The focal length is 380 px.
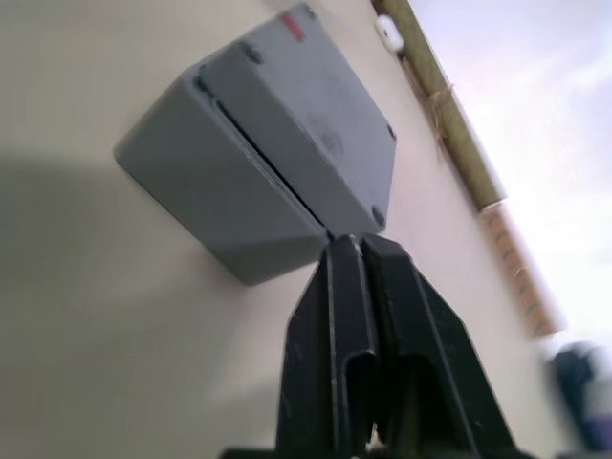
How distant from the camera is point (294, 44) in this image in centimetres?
12.1

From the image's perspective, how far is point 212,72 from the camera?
0.304 feet

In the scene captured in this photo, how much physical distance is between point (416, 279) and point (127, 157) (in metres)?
0.086

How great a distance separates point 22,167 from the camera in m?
0.091

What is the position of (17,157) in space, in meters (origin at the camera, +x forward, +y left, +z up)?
(0.091, 0.072, 0.017)

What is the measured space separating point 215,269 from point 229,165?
0.128 feet

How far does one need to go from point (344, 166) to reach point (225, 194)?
0.035 m

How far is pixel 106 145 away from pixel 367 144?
0.085 metres

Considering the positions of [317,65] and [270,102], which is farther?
[317,65]

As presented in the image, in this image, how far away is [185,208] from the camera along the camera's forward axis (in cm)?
11.4

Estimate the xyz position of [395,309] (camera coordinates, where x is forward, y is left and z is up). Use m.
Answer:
(0.064, -0.015, -0.014)

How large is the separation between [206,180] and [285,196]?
0.076ft

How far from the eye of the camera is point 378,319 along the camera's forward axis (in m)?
0.066

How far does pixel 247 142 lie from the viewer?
0.098 metres

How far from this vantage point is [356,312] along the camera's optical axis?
65 millimetres

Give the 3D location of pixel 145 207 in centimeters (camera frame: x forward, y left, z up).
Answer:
(11.1, 4.9, 0.5)

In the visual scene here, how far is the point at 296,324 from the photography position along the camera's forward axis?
2.63 inches

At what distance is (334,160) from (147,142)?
0.052m

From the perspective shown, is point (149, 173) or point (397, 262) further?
point (149, 173)

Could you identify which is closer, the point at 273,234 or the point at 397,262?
the point at 397,262

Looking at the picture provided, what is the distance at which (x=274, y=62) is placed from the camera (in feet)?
0.338
